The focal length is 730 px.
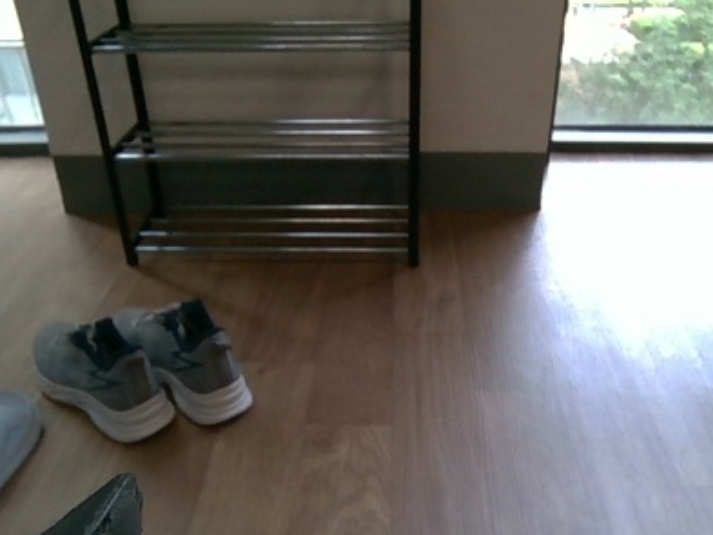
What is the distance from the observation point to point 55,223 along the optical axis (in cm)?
146.2

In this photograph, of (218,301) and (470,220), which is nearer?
(218,301)

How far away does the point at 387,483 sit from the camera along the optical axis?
803 mm

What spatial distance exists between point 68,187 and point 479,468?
3.505ft

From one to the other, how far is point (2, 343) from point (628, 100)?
61.43 inches

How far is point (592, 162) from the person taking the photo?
174.4cm

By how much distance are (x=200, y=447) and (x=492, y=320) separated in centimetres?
48.9

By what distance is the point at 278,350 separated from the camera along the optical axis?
1.049 meters

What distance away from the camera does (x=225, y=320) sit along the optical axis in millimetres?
1124

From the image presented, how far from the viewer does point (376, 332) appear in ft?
3.566

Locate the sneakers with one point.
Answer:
(142, 370)

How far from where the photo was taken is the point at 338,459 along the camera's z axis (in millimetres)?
841

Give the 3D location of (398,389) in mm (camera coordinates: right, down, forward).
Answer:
(56, 164, 962)

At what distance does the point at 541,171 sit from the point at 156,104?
2.473 feet

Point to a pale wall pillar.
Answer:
(492, 22)

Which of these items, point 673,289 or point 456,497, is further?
point 673,289

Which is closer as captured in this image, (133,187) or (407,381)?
(407,381)

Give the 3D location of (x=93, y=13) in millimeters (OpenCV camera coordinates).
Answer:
(-461, -444, 1329)

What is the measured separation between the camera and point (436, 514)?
76.1cm
